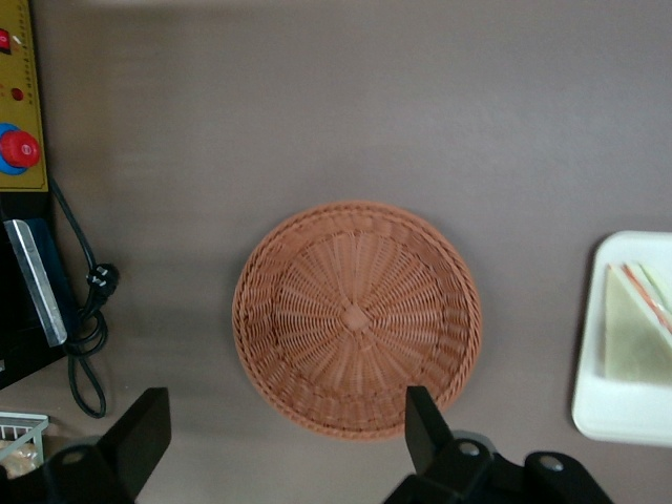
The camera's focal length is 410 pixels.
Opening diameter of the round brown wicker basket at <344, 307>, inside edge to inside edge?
272 mm.
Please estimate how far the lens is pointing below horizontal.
80°.
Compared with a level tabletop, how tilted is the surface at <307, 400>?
55°.
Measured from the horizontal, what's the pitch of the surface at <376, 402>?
44°.
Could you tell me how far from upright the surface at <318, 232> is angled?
41°.
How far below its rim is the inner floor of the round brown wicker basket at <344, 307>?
40 mm.
